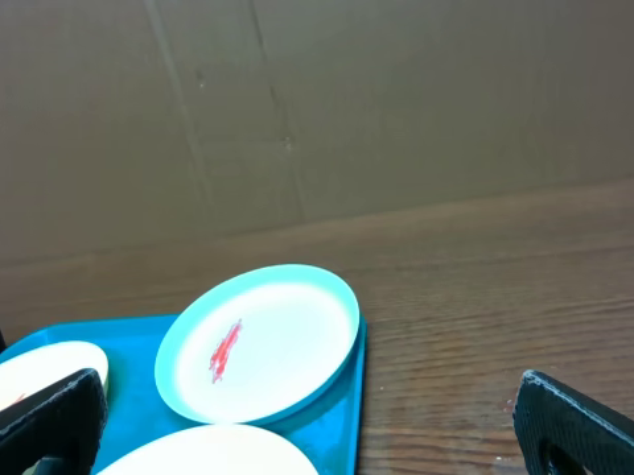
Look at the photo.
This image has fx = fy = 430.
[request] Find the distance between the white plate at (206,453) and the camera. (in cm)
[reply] Looks like 29.2 centimeters.
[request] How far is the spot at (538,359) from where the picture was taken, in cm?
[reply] 32.3 centimeters or so.
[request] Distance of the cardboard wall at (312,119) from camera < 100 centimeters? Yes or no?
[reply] yes
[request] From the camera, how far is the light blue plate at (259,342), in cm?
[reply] The camera is 39.6 centimeters from the light blue plate at (259,342).
